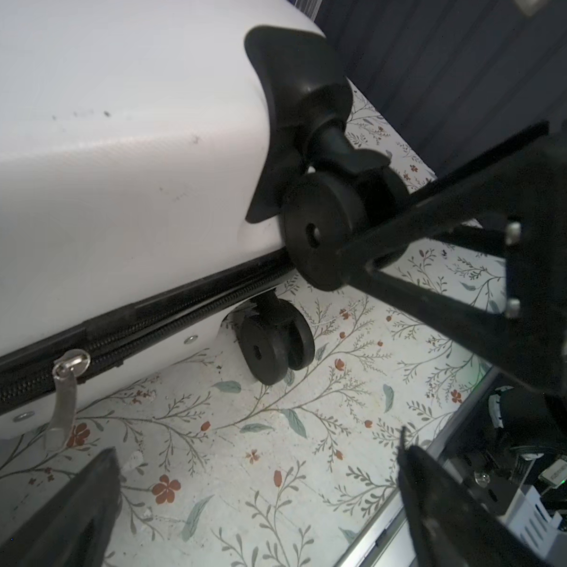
Is the pixel column number of the silver zip slider lower than that of the image's centre column?
=> yes
If the silver zip slider were slid right in the camera's view with the gripper held still, would the two get closer?
=> yes
